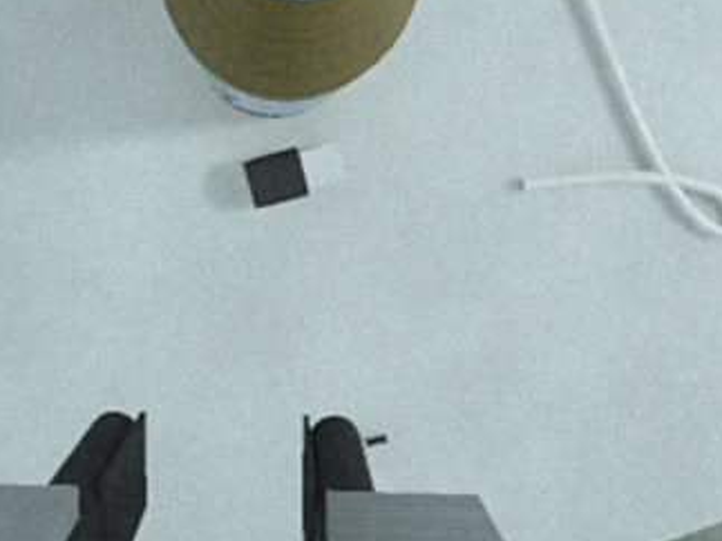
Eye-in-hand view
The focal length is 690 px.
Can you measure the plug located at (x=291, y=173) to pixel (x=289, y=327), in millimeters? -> It's about 64 mm.
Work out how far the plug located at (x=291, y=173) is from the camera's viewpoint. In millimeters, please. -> 250 mm, roughly.
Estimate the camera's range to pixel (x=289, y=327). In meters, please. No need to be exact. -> Estimated at 0.27 m.
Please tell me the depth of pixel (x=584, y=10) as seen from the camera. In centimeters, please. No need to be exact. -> About 27 cm.
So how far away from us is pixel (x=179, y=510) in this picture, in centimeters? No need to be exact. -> Its depth is about 28 cm.
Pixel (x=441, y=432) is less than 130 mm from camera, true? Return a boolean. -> false
